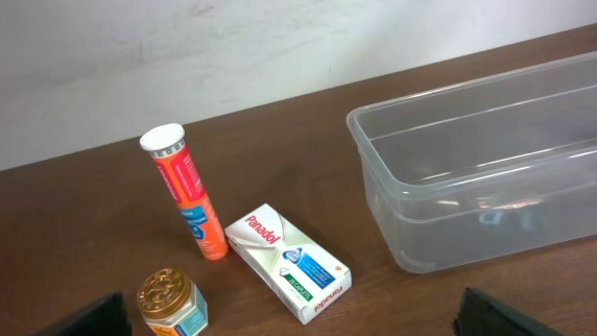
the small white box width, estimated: 5.1 centimeters.
